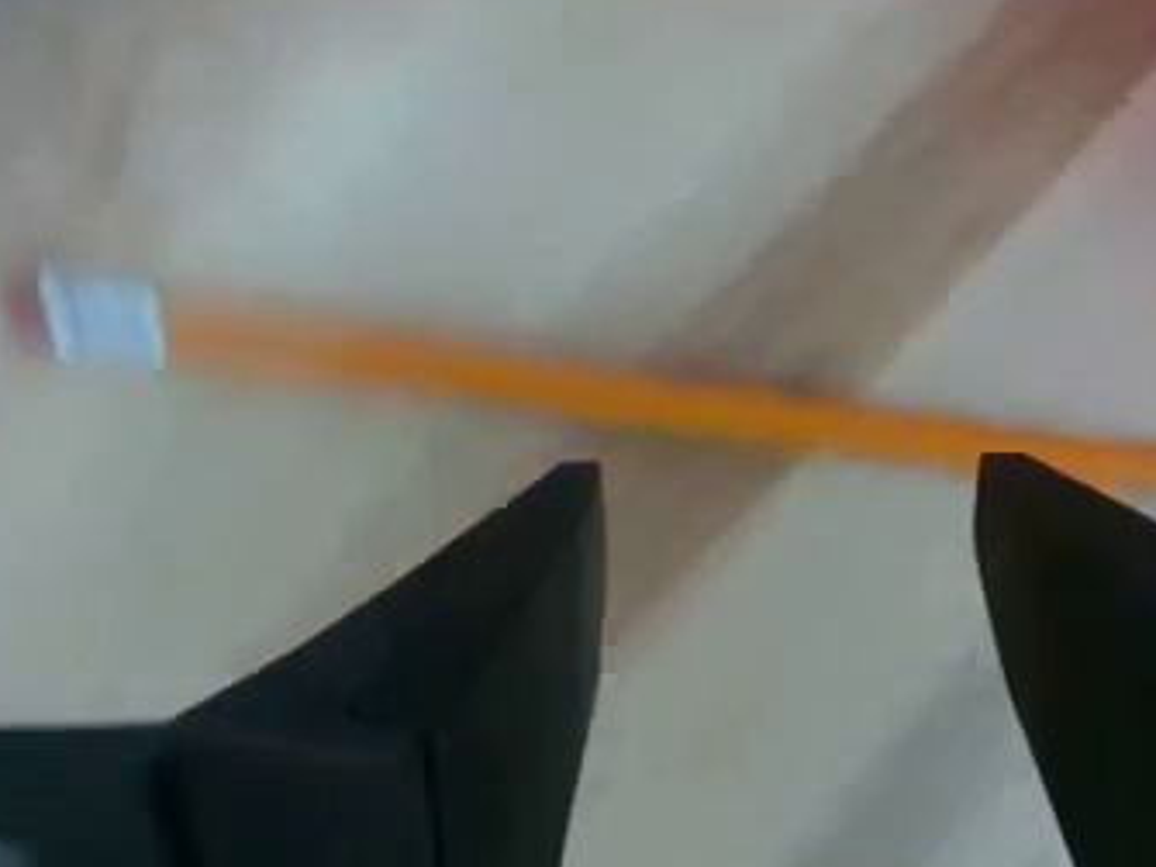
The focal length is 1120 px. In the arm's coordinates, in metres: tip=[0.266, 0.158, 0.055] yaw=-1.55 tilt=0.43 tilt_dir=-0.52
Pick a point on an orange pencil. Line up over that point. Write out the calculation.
Orange pencil: at (609, 392)
Where the gripper would land: (659, 446)
Gap right in the picture ≈ -0.008 m
Gap up in the picture ≈ 0.009 m
Picture right, in the arm's axes = (cos(yaw), sin(yaw)) = (cos(-1.55), sin(-1.55)) = (0.021, -1.000)
Picture up, in the arm's axes = (-sin(yaw), cos(yaw)) = (1.000, 0.021)
Move = gap right · picture right + gap up · picture up = -0.008 · (0.021, -1.000) + 0.009 · (1.000, 0.021) = (0.009, 0.008) m
Target = tip + move = (0.266, 0.158) + (0.009, 0.008) = (0.275, 0.166) m
Distance to move = √(0.009² + 0.008²) = 0.012 m
Already lined up (within 0.02 m)? 0.012 < 0.02, so yes
